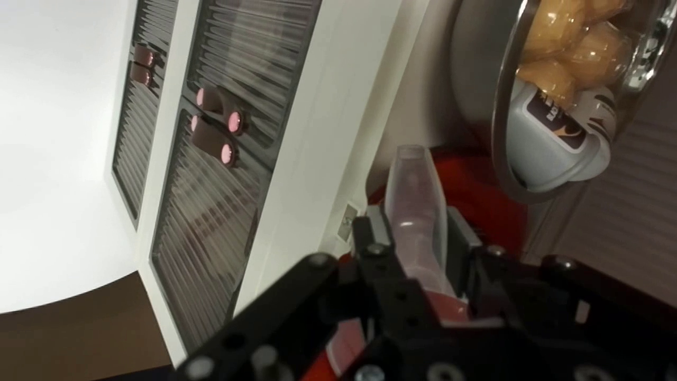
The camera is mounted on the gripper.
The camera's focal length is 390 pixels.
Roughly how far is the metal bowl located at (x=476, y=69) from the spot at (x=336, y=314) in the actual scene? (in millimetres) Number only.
160

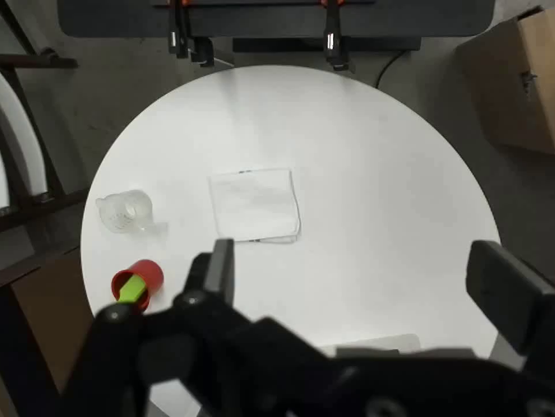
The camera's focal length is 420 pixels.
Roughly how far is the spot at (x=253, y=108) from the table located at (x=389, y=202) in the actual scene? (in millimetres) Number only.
322

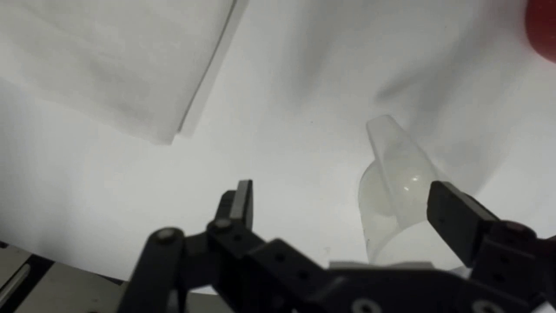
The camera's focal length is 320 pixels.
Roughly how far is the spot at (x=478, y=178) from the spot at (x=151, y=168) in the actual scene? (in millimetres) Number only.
276

